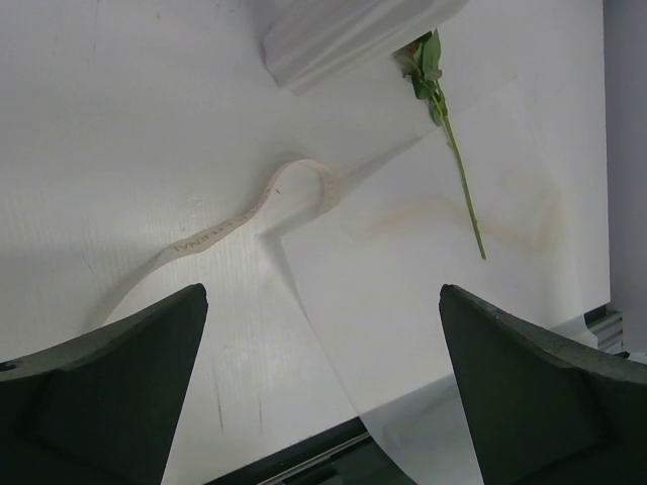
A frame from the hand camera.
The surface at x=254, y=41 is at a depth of 38.0 cm.
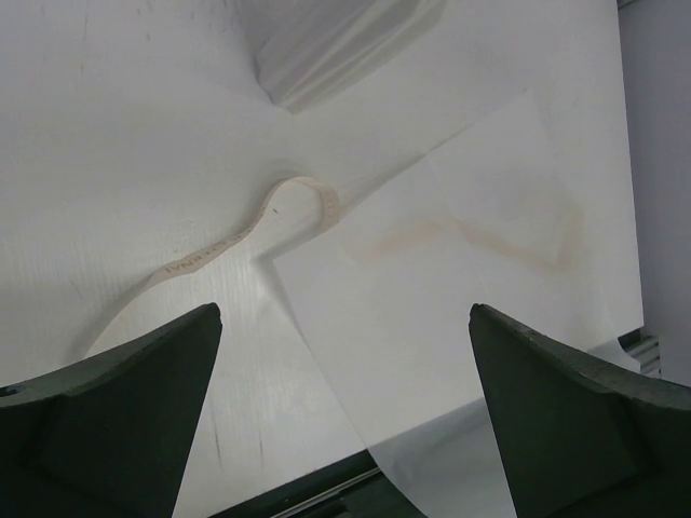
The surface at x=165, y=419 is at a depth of 10.6 cm.
